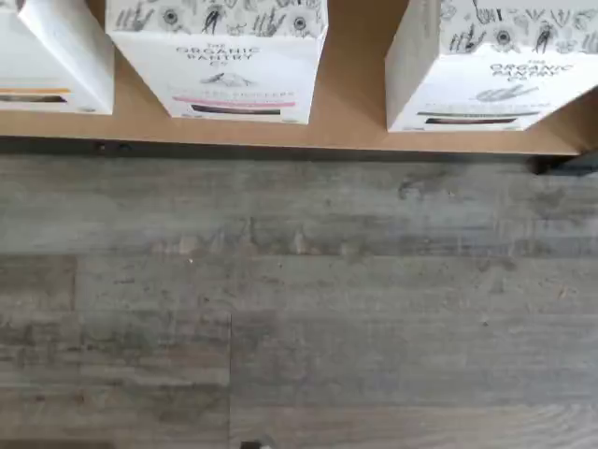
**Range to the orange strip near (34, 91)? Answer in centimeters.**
43.2 cm

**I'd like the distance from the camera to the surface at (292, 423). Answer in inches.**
21.2 in

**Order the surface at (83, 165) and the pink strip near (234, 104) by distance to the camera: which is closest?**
the pink strip near (234, 104)

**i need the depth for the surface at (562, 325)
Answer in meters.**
0.561 m

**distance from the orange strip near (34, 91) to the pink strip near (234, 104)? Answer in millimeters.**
151 mm

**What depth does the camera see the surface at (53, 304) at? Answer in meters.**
0.541 m

